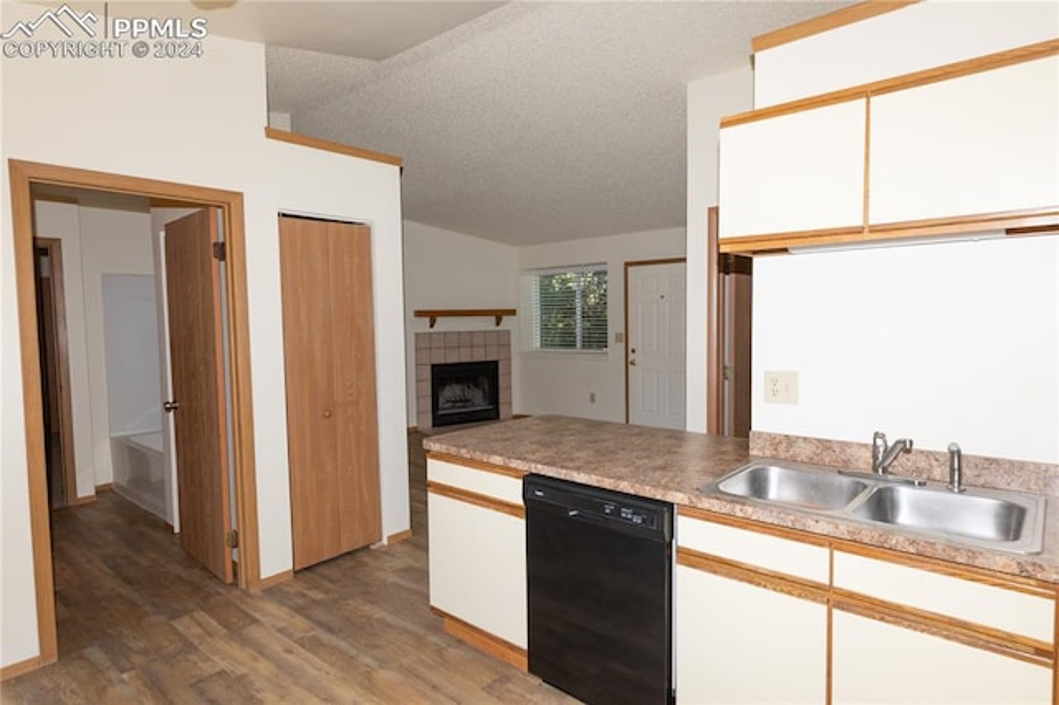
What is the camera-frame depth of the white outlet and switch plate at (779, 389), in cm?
233.0
